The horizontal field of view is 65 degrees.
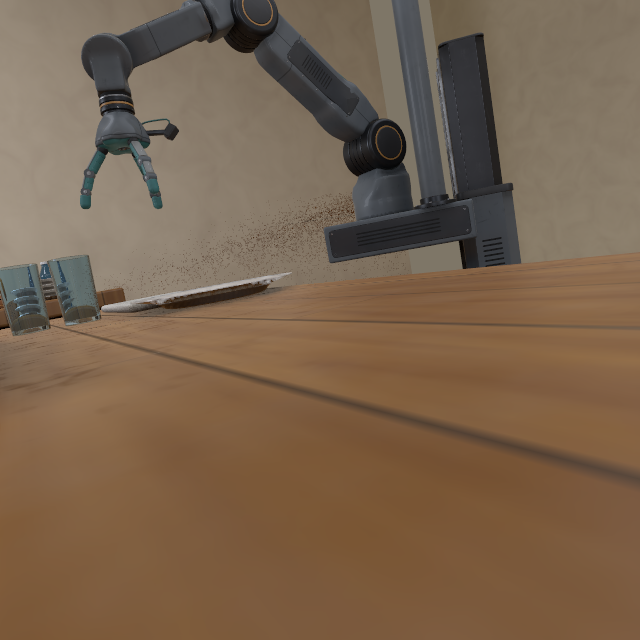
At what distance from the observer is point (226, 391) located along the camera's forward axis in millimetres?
188

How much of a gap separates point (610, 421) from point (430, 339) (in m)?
0.114

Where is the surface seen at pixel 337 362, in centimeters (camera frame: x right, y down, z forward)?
(0.7, 1.7, 20.3)

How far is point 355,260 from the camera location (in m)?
6.146

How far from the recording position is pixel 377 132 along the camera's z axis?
1.158m

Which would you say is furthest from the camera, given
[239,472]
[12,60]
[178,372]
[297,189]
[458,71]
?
[297,189]

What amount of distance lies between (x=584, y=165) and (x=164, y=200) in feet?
19.636

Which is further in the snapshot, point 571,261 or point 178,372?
point 571,261

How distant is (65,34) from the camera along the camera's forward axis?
443.4 cm

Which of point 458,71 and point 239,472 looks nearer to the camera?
point 239,472

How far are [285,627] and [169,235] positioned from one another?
16.966ft

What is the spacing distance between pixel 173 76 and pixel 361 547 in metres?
5.633

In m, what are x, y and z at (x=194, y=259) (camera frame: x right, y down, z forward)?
(-1.271, -0.613, 5.076)

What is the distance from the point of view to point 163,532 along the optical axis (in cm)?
9.0

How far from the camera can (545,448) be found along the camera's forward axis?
0.095 meters

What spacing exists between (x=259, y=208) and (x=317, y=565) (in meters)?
5.562

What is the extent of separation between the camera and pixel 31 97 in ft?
14.111

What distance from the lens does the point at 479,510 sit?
7.8 centimetres

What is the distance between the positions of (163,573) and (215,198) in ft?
17.637

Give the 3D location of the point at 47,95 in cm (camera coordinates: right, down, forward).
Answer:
(-237.3, -195.5, 436.5)

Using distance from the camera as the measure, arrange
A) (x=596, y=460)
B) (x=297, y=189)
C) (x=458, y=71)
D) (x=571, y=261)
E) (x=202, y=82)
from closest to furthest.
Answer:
1. (x=596, y=460)
2. (x=571, y=261)
3. (x=458, y=71)
4. (x=202, y=82)
5. (x=297, y=189)

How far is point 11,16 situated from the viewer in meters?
4.217

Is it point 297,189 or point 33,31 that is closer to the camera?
point 33,31
